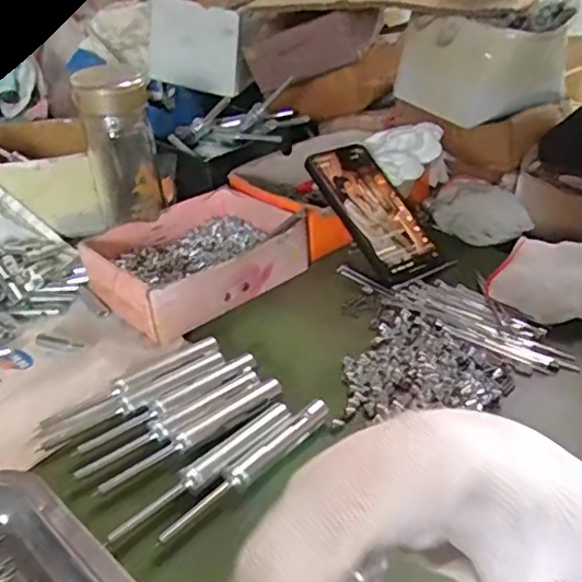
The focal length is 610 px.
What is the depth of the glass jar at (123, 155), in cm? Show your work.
Endpoints: (104, 64), (132, 222)
Real size ~ 16.4 cm
Size in the image = sqrt((132 - 104)**2 + (222 - 64)**2) = 160 px
Depth = focal length * real size / size in the image = 610 * 16.4 / 160 = 62.5 cm
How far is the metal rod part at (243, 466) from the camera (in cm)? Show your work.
Endpoints: (158, 541), (327, 407)
Real size ~ 14.2 cm
Size in the image = sqrt((327 - 158)**2 + (541 - 407)**2) = 216 px
Depth = focal length * real size / size in the image = 610 * 14.2 / 216 = 40.1 cm
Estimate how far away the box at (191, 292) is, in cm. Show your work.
Endpoints: (105, 304), (302, 219)
Real size ~ 20.6 cm
Size in the image = sqrt((302 - 105)**2 + (304 - 219)**2) = 215 px
Depth = focal length * real size / size in the image = 610 * 20.6 / 215 = 58.4 cm
